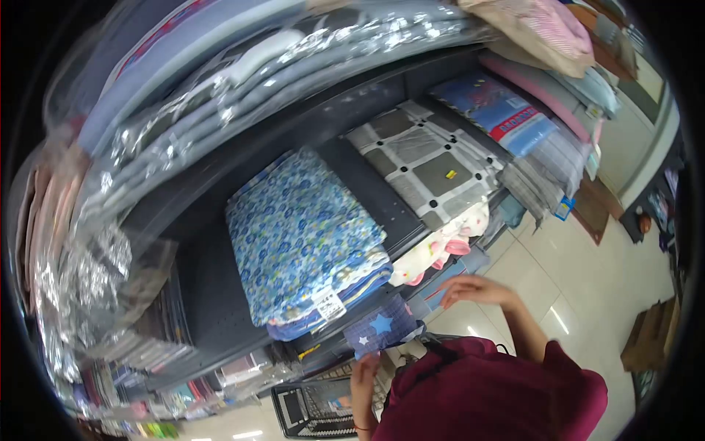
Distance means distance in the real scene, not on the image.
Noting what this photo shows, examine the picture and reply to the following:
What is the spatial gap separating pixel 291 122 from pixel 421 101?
0.56 m

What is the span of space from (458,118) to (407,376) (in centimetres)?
68.5

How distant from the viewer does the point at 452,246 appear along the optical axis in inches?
26.44

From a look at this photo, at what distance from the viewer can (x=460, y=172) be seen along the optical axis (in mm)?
419

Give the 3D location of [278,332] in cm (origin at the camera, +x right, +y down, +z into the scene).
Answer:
(-11.7, 19.1, 32.2)

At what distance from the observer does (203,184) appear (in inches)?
4.65

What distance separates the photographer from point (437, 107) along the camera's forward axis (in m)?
0.53

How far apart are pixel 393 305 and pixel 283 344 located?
0.43m

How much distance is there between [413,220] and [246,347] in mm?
420

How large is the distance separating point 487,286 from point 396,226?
0.692 ft

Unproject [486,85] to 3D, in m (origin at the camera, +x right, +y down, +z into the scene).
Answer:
(0.424, -0.407, 0.511)

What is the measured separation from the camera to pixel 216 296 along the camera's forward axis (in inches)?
17.19

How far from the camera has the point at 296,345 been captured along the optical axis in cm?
62.3

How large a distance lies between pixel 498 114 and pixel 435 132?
0.20 meters

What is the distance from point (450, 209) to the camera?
39.1cm

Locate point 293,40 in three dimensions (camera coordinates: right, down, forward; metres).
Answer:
(-0.023, -0.072, 0.069)

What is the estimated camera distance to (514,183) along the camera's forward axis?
674 millimetres

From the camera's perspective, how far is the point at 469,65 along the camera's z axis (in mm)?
566
